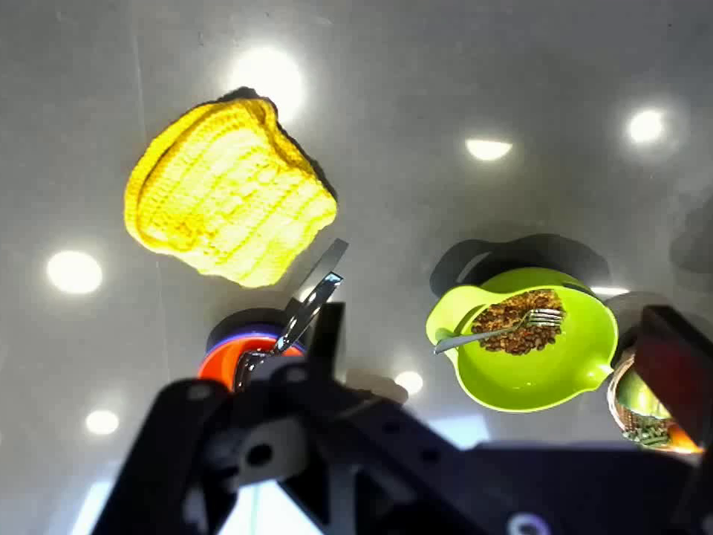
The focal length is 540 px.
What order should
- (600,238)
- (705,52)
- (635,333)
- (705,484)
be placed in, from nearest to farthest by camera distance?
(705,484) → (705,52) → (600,238) → (635,333)

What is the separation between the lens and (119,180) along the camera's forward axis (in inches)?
22.46

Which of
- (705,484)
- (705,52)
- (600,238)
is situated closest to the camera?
(705,484)

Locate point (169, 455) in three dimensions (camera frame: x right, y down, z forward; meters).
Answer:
(-0.031, 0.031, 0.092)

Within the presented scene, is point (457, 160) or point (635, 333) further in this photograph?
point (635, 333)

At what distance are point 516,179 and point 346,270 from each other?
0.218 m

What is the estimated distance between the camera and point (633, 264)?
654 millimetres

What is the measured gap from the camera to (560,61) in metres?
0.523

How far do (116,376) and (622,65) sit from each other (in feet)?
2.237

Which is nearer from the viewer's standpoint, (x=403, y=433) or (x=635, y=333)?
(x=403, y=433)

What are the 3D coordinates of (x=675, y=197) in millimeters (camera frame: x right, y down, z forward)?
(370, -82, 608)

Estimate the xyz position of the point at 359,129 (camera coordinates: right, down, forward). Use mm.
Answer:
(4, -139, 552)

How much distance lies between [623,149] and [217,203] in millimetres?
433

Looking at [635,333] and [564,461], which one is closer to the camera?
[564,461]

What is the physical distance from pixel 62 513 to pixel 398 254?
0.648 metres

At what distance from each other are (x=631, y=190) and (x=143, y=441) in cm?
62.6

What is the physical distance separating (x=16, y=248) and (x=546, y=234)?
1.910ft

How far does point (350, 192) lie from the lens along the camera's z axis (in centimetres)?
58.7

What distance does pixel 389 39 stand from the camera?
508mm

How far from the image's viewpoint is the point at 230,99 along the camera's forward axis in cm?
53.2

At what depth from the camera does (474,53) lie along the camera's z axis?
517 mm

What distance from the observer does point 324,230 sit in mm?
610

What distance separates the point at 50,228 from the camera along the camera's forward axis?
595 millimetres
